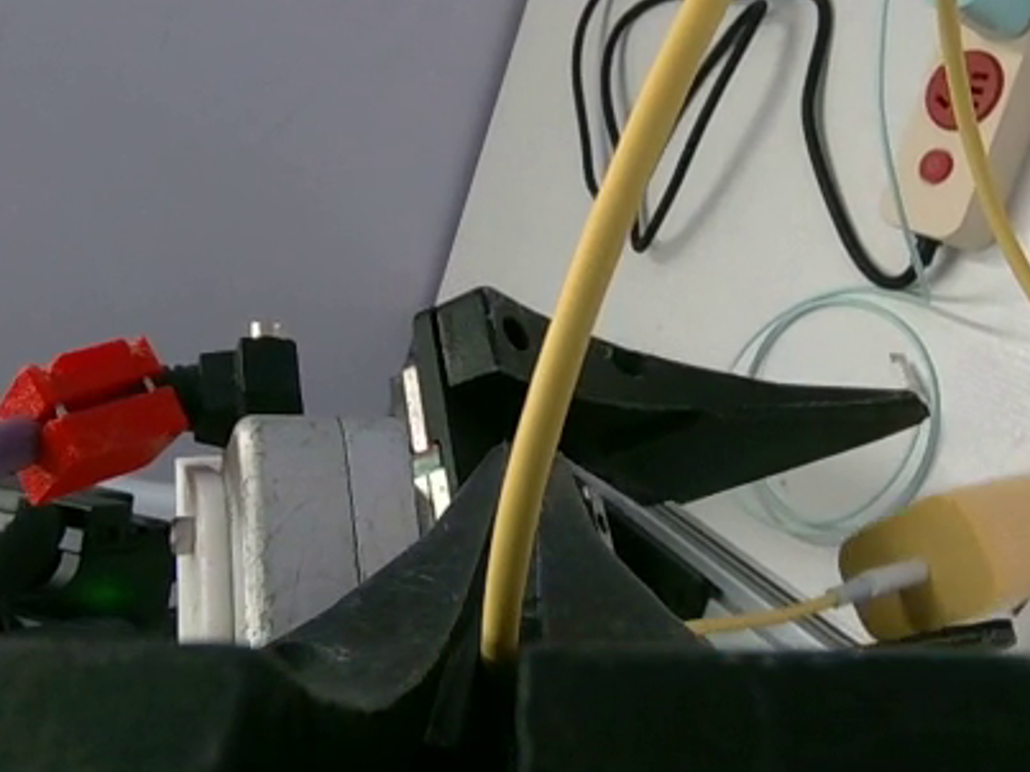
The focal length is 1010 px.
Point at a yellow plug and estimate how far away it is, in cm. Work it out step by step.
Position in the image: (998, 543)
Opposite edges: (953, 492), (989, 612)
Apparent span = √((989 - 953)² + (612 - 492)²) = 125 px
True span ≈ 2.7 cm
Distance from the camera = focal length · true span / apparent span = 1010 · 2.7 / 125 = 21.8 cm
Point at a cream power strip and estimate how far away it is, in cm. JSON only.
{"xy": [1010, 70], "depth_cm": 43.4}
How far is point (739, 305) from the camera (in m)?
0.580
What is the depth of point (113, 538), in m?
0.263
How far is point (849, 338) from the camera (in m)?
0.515
